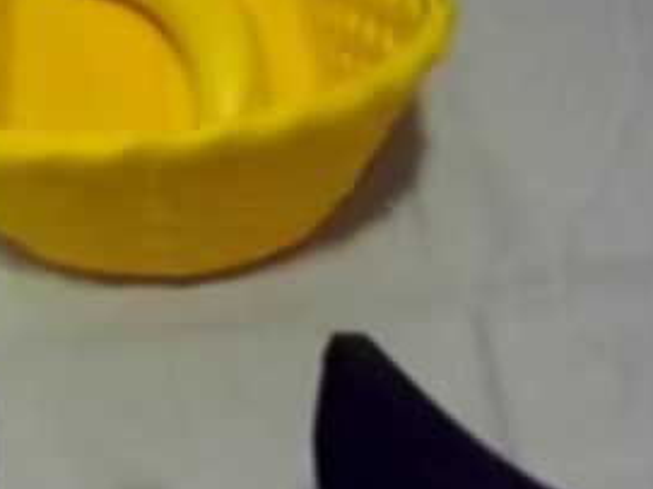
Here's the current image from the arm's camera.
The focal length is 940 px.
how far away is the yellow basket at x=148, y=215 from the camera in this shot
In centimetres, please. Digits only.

27.0

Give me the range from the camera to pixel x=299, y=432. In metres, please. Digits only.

0.312

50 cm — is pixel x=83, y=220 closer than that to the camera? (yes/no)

yes

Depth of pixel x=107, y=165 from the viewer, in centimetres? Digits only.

23.6

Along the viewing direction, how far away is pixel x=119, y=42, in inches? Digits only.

14.8

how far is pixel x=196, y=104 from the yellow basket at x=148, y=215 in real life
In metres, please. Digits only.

0.104

